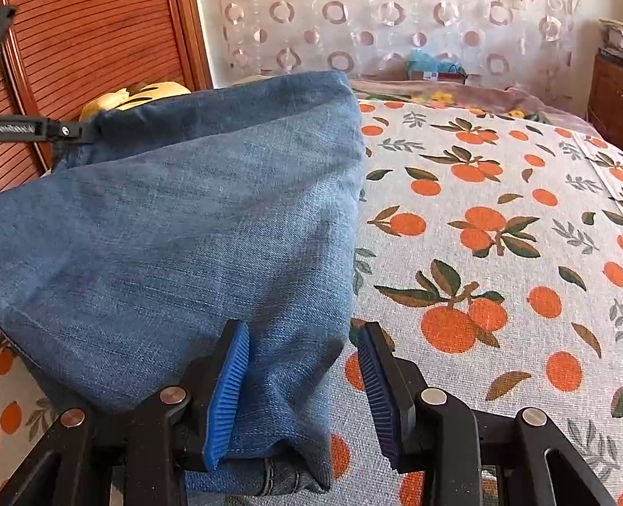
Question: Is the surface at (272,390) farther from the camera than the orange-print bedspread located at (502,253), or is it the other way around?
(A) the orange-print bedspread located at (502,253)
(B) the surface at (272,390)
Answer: A

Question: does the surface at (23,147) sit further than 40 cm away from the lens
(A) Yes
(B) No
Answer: A

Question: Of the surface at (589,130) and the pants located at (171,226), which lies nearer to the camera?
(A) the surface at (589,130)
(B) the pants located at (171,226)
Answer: B

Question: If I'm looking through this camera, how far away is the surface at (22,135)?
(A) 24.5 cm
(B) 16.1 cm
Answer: B

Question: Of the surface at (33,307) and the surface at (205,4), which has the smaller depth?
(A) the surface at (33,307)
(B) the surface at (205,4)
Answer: A

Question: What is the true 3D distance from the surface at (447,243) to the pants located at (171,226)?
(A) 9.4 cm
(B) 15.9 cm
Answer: B

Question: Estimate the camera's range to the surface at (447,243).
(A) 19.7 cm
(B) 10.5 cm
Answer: A

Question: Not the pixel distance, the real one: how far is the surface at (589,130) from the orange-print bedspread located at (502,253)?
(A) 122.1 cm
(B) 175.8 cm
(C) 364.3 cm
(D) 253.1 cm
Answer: A

